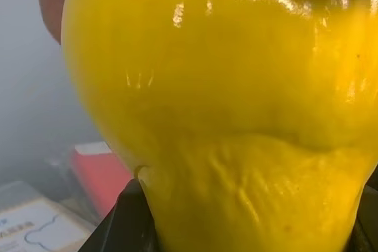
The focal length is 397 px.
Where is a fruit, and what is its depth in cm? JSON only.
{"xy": [253, 108], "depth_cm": 5.5}
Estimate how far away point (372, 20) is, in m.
0.055
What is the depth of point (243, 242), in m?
0.062
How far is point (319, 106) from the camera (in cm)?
5.5
